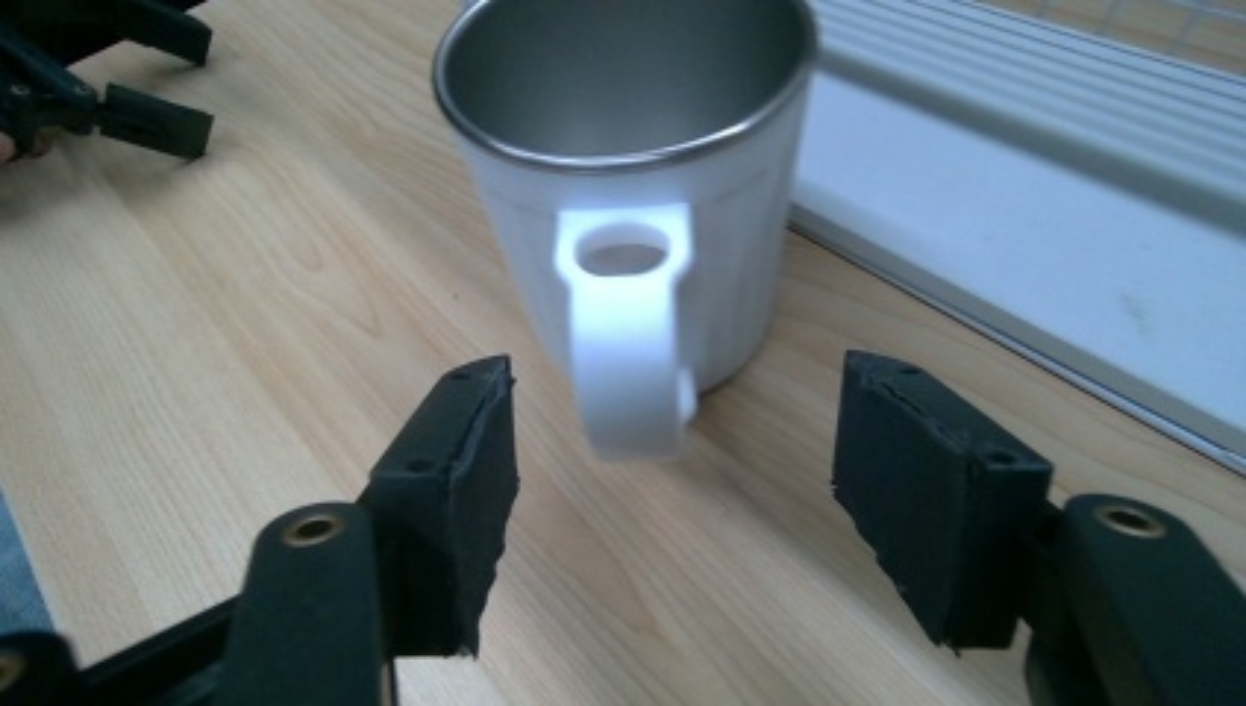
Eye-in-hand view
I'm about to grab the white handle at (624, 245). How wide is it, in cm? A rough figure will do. 2 cm
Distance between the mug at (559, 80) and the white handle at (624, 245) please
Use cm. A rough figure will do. 6 cm
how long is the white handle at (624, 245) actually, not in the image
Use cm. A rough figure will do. 5 cm
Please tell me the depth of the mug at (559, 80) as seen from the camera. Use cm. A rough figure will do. 17 cm
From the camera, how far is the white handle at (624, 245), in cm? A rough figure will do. 13 cm
